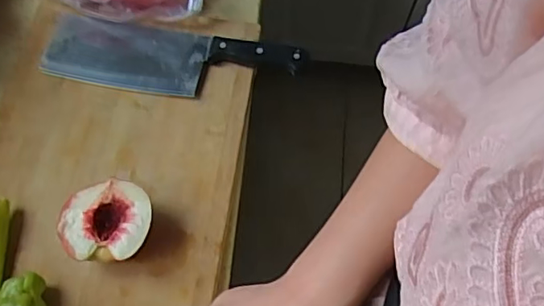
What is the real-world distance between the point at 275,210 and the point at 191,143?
2.651ft

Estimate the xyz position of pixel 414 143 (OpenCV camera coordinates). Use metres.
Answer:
(0.089, -0.006, 0.345)

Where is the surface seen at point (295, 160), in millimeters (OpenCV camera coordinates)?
(56, 18, 1304)

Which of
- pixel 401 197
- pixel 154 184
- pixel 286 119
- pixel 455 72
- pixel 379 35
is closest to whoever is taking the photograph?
pixel 455 72

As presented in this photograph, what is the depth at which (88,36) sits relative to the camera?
58.8 cm

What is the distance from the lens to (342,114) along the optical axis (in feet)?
4.287

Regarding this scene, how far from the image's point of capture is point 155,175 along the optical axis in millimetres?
534

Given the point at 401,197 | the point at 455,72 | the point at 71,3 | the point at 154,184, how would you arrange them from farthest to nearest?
the point at 71,3
the point at 154,184
the point at 401,197
the point at 455,72

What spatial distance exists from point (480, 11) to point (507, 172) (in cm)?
10.8

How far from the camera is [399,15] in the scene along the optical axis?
5.500 ft

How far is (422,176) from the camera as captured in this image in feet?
1.115

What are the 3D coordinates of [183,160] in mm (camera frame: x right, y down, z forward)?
(-87, 7, 540)

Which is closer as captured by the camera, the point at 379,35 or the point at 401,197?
the point at 401,197

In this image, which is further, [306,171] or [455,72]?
[306,171]

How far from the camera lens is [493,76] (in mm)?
251

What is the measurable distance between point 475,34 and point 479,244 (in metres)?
0.117

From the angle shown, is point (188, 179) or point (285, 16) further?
point (285, 16)

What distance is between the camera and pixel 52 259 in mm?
499

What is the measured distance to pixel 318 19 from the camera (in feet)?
5.182

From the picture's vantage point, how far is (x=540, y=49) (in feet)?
0.691

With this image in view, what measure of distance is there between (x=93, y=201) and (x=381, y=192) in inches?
10.33

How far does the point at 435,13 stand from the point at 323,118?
975 mm

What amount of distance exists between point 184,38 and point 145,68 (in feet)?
0.182
